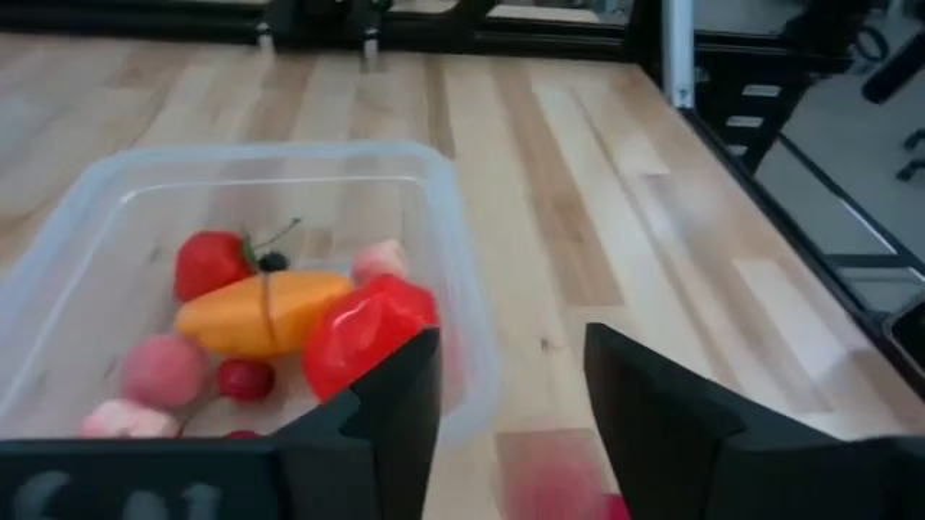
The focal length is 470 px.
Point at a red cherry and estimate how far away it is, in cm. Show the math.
Position in the image: (246, 374)
Edges: (245, 360), (245, 400)
Size in pixels = 400 - 360 = 40 px
Physical size ~ 1.7 cm
Depth = focal length * physical size / size in pixels = 470 * 1.7 / 40 = 20.0 cm
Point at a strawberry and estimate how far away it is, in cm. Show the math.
Position in the image: (213, 266)
Edges: (174, 274), (244, 246)
Size in pixels = sqrt((244 - 174)**2 + (274 - 246)**2) = 75 px
Physical size ~ 3.6 cm
Depth = focal length * physical size / size in pixels = 470 * 3.6 / 75 = 22.6 cm
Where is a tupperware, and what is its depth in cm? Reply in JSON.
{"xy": [367, 192], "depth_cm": 33.8}
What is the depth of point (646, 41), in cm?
53.4
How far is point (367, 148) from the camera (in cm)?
25.0
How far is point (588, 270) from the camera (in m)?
0.30
